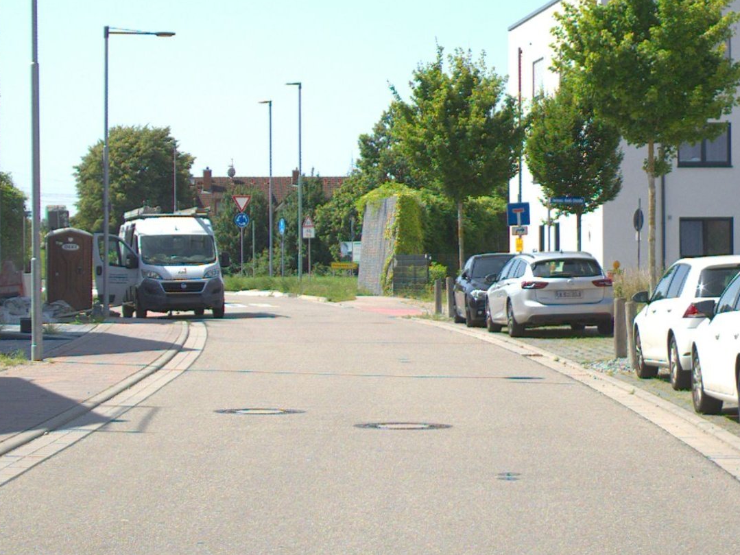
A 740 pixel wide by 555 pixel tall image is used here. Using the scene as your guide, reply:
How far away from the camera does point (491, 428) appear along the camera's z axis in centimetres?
2004

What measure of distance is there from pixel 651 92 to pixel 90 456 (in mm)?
14970

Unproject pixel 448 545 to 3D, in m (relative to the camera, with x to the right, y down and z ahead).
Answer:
(0.41, 1.38, 12.24)

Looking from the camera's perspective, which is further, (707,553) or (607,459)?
(607,459)

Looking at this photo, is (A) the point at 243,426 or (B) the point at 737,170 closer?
(A) the point at 243,426

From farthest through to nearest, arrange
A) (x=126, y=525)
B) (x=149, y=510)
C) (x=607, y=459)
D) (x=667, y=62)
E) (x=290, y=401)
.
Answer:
(x=667, y=62) > (x=290, y=401) > (x=607, y=459) > (x=149, y=510) > (x=126, y=525)

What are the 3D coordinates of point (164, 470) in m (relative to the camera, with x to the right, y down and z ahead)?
(-1.40, 1.31, 16.04)

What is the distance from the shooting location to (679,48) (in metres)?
30.0

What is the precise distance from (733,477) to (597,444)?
261cm

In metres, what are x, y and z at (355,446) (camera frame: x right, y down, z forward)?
(-0.11, 1.30, 18.21)

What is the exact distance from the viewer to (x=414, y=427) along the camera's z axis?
66.4 feet

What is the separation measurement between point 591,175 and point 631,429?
41.6 m

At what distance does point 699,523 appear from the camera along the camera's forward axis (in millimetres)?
13461

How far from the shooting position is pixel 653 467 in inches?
655

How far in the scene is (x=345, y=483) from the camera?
50.4ft

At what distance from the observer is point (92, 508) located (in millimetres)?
13588

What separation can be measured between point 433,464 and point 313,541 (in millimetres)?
4480

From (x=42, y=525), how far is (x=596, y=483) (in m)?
4.28

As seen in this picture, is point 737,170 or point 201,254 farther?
point 737,170

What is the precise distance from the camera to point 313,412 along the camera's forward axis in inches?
857

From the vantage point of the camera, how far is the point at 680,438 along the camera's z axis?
1932cm

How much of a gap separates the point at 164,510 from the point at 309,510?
0.86 metres

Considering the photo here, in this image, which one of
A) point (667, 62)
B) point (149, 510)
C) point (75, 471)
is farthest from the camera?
point (667, 62)
